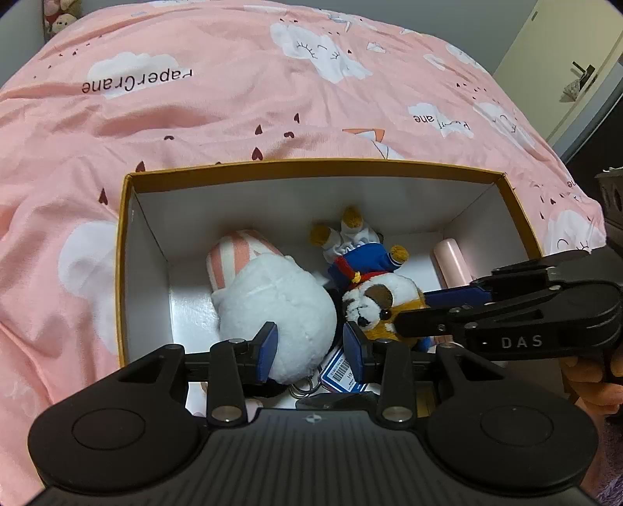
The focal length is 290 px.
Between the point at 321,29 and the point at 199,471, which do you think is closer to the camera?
the point at 199,471

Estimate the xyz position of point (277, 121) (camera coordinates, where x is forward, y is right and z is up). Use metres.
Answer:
(0.293, -0.043, 0.159)

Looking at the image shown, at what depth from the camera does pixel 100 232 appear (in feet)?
0.543

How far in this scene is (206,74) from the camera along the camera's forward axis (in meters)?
0.305

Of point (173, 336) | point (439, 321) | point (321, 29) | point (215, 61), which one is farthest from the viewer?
point (321, 29)

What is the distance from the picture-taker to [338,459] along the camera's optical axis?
48 mm

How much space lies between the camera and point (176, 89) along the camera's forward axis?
0.273m

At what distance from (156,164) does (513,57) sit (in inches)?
94.96

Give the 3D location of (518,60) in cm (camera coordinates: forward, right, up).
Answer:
(131.4, 145.9, 147.8)

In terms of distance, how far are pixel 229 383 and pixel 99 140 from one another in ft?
0.846

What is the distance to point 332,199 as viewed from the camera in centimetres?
19.6

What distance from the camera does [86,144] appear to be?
0.188 meters

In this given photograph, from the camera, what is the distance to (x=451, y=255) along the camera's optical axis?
0.794 feet

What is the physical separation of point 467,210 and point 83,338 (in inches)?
13.00

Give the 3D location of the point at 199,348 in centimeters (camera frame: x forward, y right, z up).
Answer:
(18.4, -8.0, -5.6)

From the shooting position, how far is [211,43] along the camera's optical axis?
12.78 inches

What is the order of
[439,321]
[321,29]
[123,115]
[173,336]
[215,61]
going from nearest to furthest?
1. [439,321]
2. [173,336]
3. [123,115]
4. [215,61]
5. [321,29]

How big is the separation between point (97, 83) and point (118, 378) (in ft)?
1.224

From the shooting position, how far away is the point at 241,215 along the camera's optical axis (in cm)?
18.6

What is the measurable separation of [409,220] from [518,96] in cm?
214.6

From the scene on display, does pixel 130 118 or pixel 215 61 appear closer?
pixel 130 118

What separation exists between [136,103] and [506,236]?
15.54 inches

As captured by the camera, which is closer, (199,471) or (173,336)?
(199,471)
